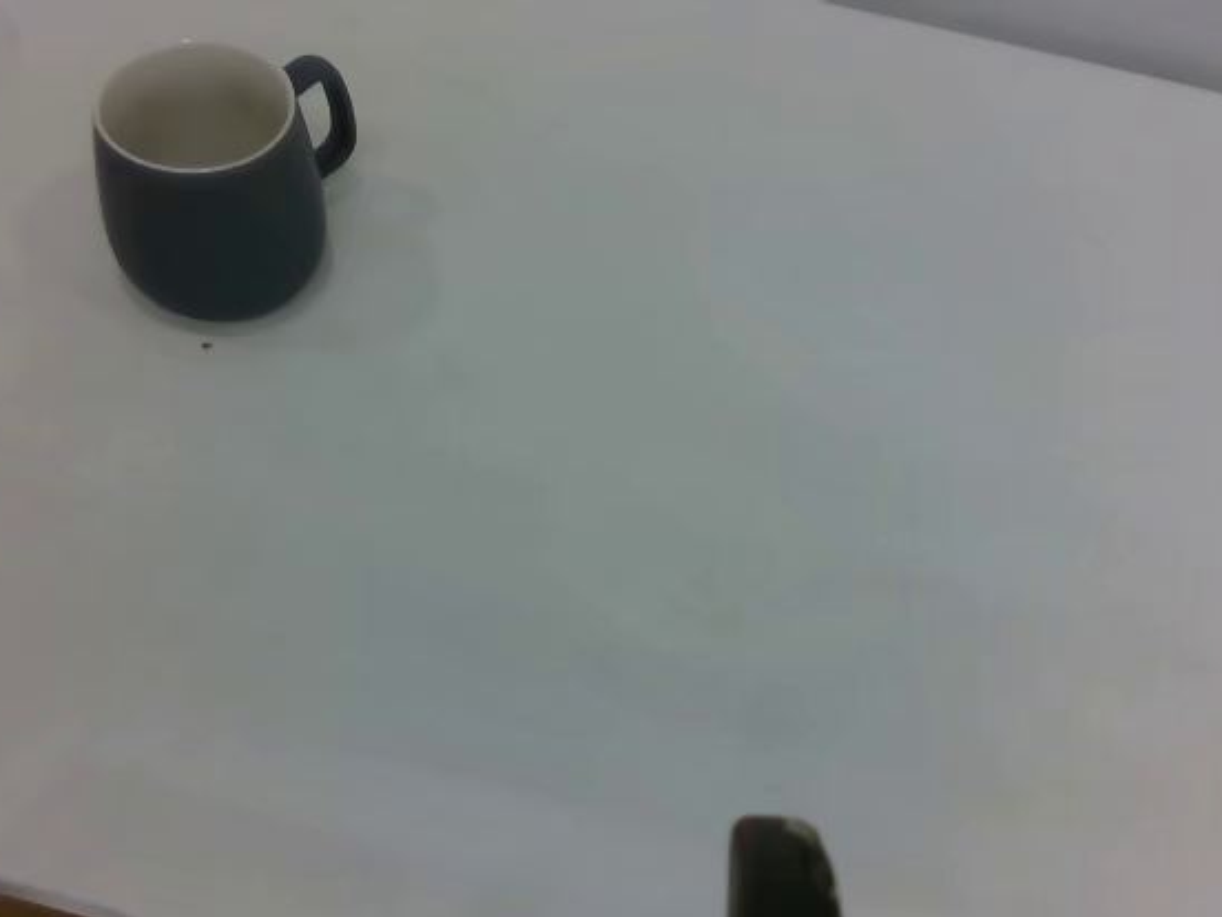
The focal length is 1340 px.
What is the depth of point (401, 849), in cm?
47.9
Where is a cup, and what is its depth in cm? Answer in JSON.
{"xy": [211, 167], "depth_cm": 53.0}
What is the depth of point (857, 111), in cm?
69.1
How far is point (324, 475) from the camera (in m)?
0.560
